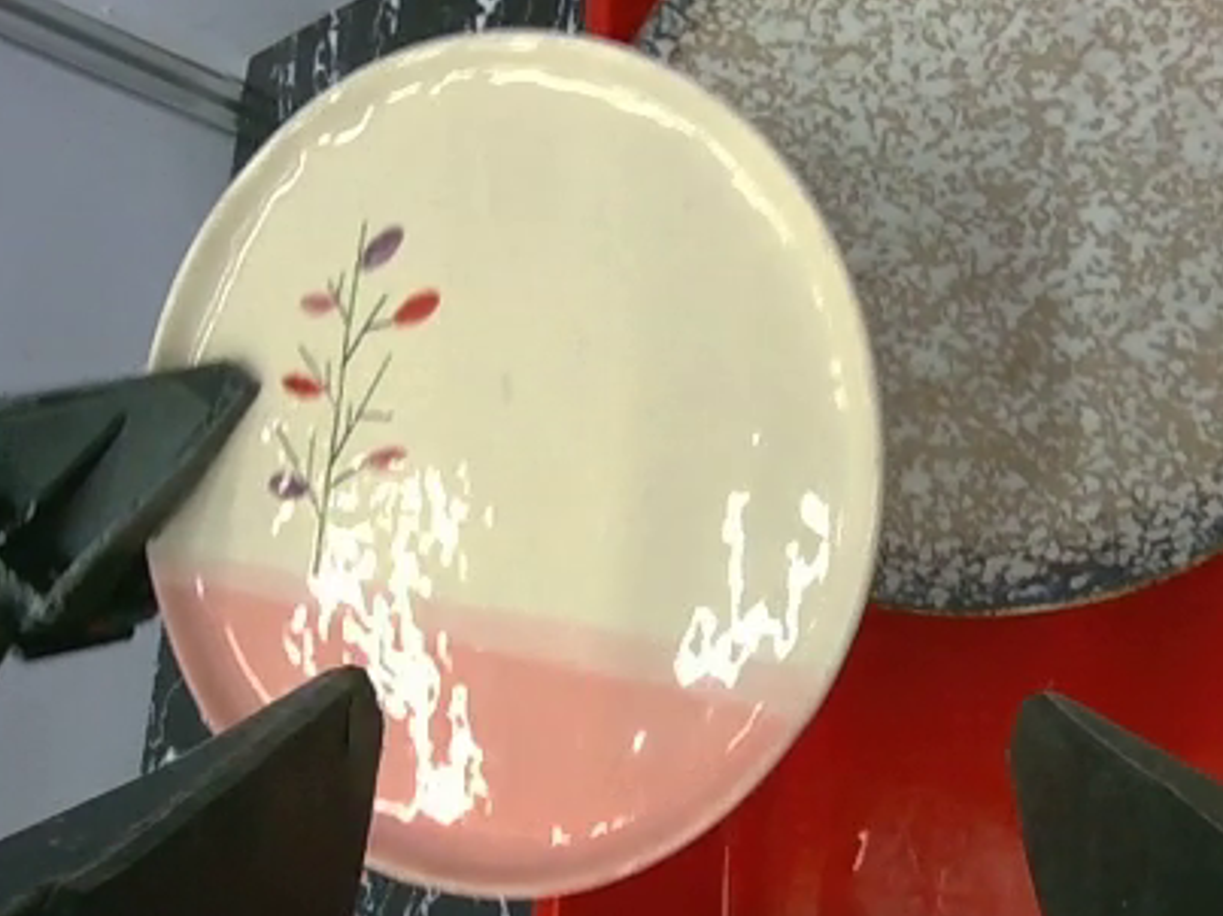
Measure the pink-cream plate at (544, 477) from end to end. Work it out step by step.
Real size ≈ 20.5 cm
Endpoints: (515, 34), (515, 896)
Apparent size = 896 − 34 = 862 px
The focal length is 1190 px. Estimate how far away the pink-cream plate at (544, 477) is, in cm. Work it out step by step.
Depth = focal length × real size / apparent size = 1190 × 20.5 / 862 = 28.3 cm
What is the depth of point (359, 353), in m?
0.306
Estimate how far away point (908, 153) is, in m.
0.374
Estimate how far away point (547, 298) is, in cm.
28.5
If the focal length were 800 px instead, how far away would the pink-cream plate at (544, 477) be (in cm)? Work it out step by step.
Depth = focal length × real size / apparent size = 800 × 20.5 / 862 = 19.0 cm
